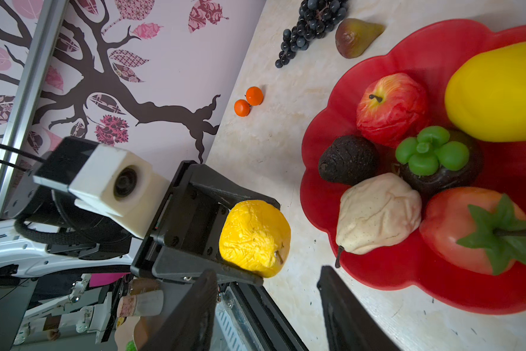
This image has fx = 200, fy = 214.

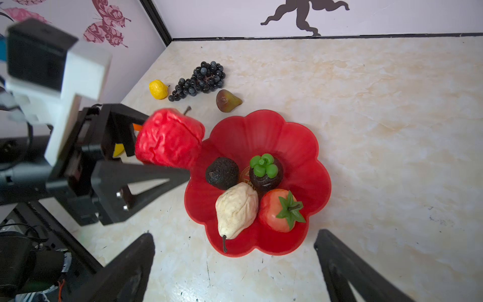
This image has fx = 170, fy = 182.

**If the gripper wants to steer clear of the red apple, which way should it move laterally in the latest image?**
right

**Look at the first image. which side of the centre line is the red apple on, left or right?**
right

